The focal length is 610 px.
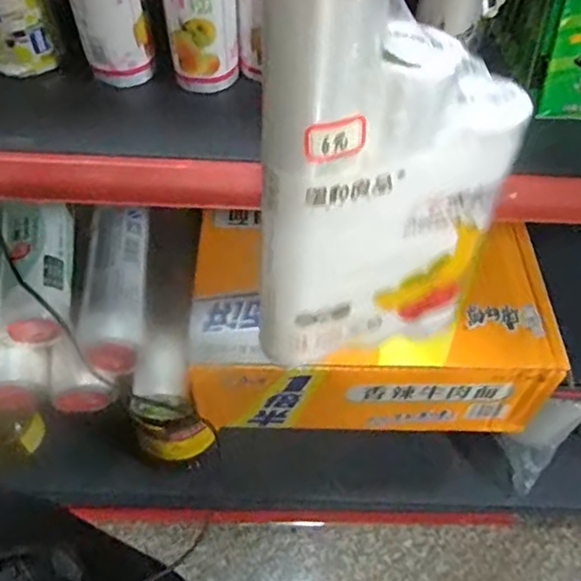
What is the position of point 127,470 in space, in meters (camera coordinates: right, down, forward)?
(-0.305, 0.334, 1.157)

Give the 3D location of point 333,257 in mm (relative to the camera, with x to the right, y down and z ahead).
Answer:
(23, -18, 322)

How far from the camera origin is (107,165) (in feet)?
1.625

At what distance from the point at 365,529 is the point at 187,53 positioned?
0.999m

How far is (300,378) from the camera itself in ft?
2.211

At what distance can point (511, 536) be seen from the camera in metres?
1.205

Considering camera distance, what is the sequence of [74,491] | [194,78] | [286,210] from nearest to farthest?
[286,210]
[194,78]
[74,491]

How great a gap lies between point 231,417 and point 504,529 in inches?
29.54

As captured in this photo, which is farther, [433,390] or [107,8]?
[433,390]

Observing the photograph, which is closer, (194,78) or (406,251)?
(406,251)

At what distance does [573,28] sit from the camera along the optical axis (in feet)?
1.618

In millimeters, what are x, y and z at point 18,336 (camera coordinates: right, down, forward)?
(-326, 54, 735)

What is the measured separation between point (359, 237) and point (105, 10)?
316 millimetres

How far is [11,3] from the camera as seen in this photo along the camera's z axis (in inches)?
19.28

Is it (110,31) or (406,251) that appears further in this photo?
(110,31)

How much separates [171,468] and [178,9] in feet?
2.939

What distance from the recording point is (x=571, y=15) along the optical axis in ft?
1.597

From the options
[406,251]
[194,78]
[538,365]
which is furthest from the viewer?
[538,365]

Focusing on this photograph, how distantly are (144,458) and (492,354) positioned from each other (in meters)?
0.741

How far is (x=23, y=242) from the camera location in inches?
29.28

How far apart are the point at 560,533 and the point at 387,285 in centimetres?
107.4

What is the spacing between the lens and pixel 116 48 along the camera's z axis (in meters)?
0.513

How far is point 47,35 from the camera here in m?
0.524
